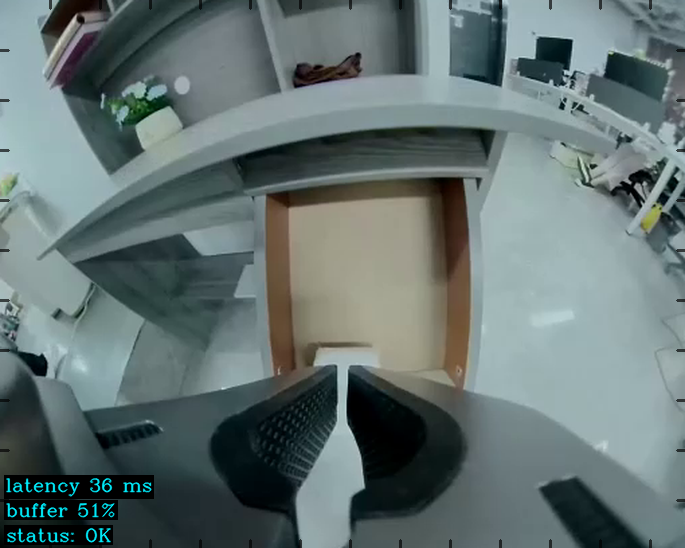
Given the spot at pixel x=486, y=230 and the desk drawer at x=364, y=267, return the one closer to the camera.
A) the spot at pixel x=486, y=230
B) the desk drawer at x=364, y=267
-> B
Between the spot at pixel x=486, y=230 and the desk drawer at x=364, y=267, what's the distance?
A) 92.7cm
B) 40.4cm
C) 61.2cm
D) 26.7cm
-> C
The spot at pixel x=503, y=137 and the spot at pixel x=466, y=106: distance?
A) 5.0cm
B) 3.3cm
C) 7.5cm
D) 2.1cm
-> C
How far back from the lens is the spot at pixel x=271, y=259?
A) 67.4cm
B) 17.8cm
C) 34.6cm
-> B
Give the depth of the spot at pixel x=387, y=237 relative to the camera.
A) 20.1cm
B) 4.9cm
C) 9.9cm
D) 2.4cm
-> A
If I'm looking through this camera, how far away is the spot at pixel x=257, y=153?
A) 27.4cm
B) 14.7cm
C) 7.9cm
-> B
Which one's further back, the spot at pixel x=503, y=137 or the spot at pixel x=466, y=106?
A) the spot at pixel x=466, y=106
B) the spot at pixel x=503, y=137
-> B
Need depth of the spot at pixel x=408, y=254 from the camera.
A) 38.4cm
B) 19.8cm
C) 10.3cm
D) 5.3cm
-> B
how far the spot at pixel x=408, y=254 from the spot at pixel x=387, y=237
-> 2.8cm.
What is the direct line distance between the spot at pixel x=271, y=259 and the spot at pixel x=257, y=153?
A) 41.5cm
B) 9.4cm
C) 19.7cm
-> B
